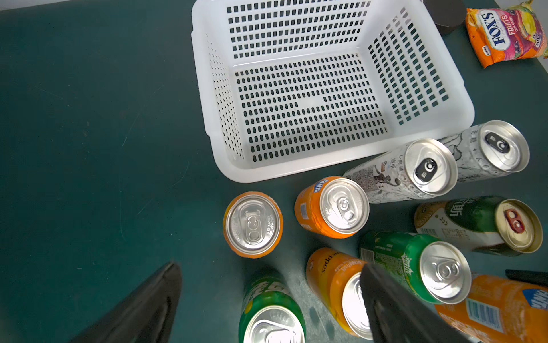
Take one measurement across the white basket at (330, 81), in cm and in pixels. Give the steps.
Actual size ≈ 34.1 cm
Edges: (200, 95), (445, 46)
Size in the image = √((445 - 200)² + (95 - 46)²) = 250 px
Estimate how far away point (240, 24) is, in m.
0.305
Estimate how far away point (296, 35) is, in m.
0.339
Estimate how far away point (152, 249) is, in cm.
28.1
